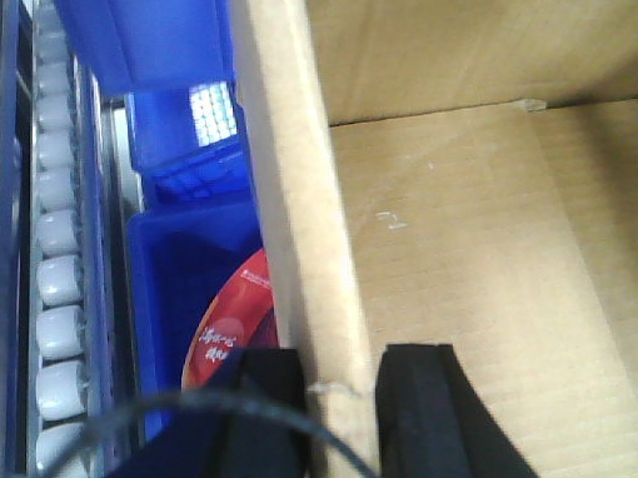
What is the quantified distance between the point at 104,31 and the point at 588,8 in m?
0.34

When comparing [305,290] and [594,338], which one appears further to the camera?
[594,338]

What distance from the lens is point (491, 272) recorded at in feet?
1.04

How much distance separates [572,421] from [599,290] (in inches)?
2.67

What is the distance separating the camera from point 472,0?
25.7cm

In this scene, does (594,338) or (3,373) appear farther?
(3,373)

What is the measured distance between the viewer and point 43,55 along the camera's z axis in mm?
518

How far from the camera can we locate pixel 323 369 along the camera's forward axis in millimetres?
99

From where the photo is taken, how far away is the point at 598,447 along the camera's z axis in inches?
11.68

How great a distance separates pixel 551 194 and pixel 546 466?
0.14 meters

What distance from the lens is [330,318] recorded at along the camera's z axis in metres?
0.10

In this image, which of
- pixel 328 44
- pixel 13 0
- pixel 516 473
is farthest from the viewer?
pixel 13 0

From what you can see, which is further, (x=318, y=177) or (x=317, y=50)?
(x=317, y=50)

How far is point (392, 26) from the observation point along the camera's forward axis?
0.27m

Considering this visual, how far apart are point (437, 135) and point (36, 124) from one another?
0.33 m

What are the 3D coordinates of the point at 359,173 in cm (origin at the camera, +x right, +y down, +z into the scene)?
(2.2, -3.5, 33.0)

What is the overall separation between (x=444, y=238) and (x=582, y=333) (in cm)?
8.2

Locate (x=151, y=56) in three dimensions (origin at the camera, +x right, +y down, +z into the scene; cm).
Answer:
(-13.3, -14.6, 49.3)

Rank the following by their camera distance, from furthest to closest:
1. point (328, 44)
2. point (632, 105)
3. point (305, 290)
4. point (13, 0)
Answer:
point (13, 0), point (632, 105), point (328, 44), point (305, 290)

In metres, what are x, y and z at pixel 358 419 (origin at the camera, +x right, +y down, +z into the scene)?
(0.006, 0.027, 0.096)

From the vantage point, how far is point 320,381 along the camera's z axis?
0.10m

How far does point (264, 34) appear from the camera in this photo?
11.3 cm
